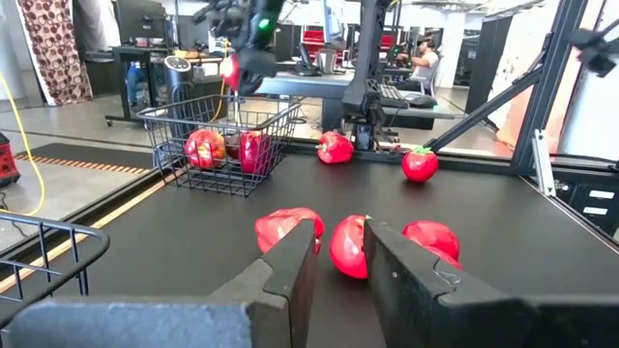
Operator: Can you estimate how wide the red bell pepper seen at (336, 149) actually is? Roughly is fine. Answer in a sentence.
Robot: It's about 83 millimetres across.
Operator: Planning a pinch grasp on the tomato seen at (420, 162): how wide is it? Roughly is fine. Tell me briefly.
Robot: Best guess: 69 millimetres.
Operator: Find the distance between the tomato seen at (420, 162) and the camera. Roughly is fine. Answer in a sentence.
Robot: It's 605 millimetres away.
